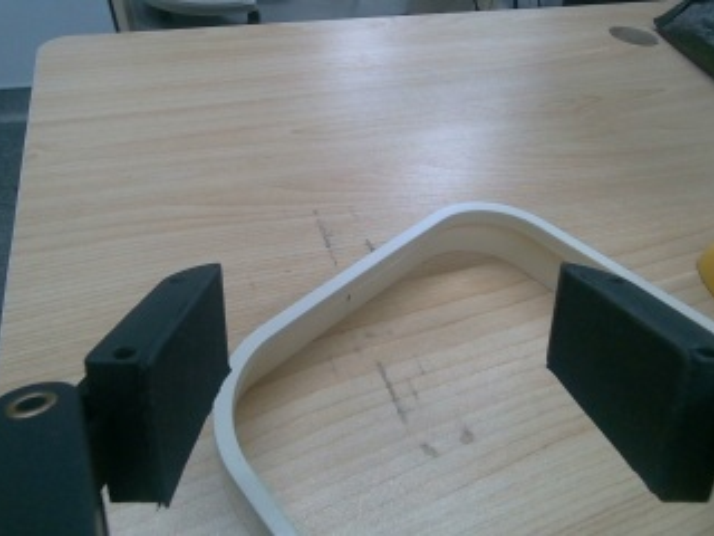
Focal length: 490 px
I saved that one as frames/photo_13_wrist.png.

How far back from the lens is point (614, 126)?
Roughly 0.367 m
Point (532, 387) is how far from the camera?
Roughly 0.205 m
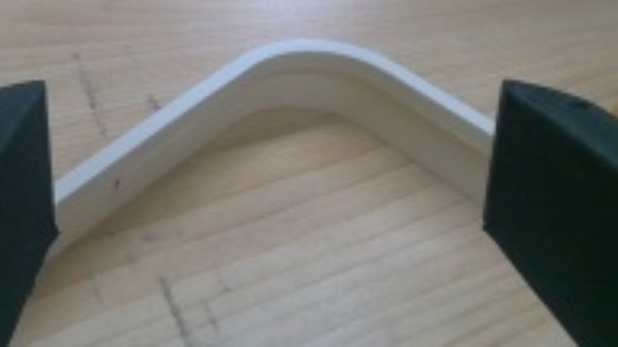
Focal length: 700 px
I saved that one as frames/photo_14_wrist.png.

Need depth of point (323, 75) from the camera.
Roughly 0.241 m
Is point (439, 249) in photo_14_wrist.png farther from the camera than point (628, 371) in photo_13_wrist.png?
Yep
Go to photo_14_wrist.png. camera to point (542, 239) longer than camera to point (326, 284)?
Nope
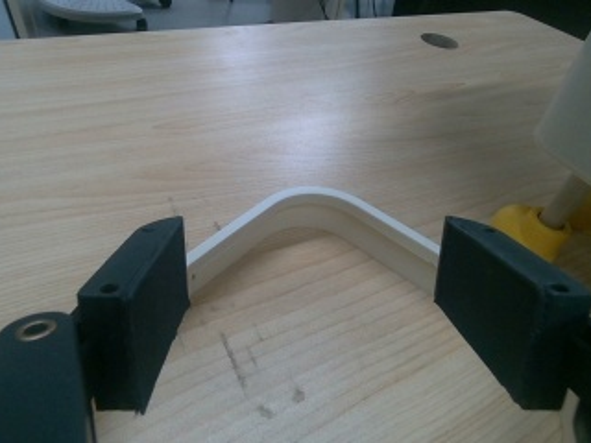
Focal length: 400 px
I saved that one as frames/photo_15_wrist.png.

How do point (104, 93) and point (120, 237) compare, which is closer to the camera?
Point (120, 237)
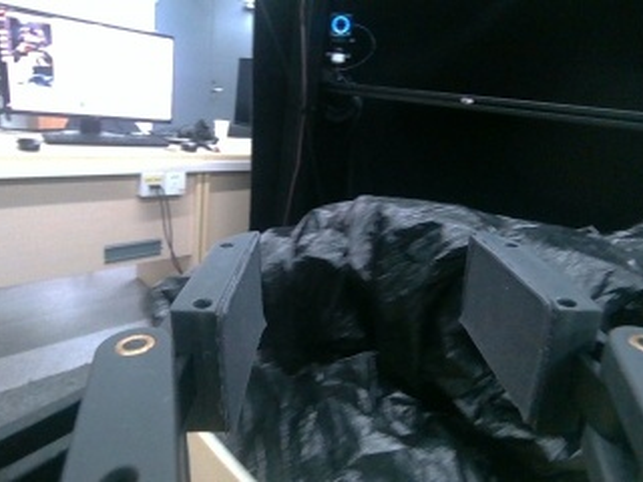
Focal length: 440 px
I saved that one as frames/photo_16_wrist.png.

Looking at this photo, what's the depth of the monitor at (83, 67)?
Roughly 1.650 m
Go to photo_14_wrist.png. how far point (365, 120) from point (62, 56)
Roughly 0.115 m
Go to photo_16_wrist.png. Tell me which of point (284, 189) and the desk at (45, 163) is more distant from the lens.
Point (284, 189)
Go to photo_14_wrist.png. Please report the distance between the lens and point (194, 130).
Roughly 0.219 m
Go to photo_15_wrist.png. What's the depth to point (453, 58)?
Roughly 0.489 m
